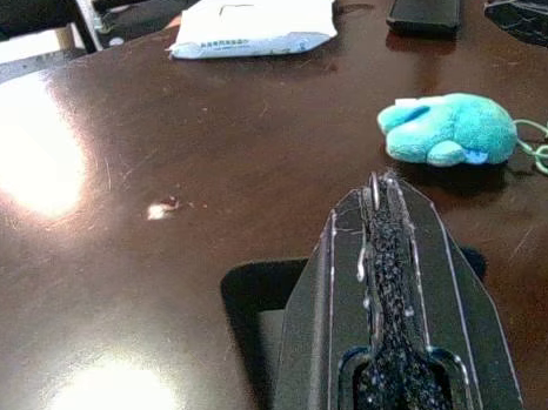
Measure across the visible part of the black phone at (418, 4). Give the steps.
Real size ≈ 7.3 cm
Endpoints: (392, 3), (459, 6)
Apparent size = √((459 − 392)² + (6 − 3)²) = 67 px
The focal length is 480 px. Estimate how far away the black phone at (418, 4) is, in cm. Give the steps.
Depth = focal length × real size ÷ apparent size = 480 × 7.3 ÷ 67 = 52.3 cm
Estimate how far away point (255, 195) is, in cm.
33.3
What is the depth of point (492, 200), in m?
0.32
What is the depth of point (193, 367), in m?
0.24
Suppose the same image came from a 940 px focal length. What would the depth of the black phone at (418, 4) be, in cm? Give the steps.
Depth = focal length × real size ÷ apparent size = 940 × 7.3 ÷ 67 = 102.4 cm
